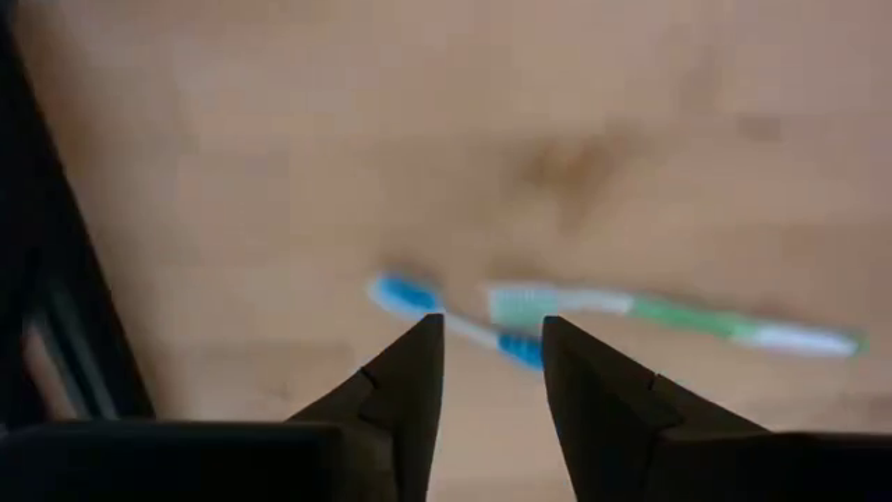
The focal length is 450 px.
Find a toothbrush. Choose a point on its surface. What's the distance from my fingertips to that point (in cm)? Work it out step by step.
Where the fingertips would meet: at (492, 334), depth: about 11.0 cm
Toothbrush: at (524, 301), depth: about 20.7 cm
Forward = object depth - fingertip depth = 20.7 - 11.0 = 9.7 cm
Right of the fingertips: about 2.4 cm
Down from the fingertips: about 0.2 cm
Straight-line distance = sqrt(forward^2 + right^2 + down^2) = sqrt(9.7^2 + 2.4^2 + 0.2^2) = 10.0 cm
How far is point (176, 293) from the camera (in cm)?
20.8
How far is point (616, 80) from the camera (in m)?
0.175
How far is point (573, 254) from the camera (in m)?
0.202
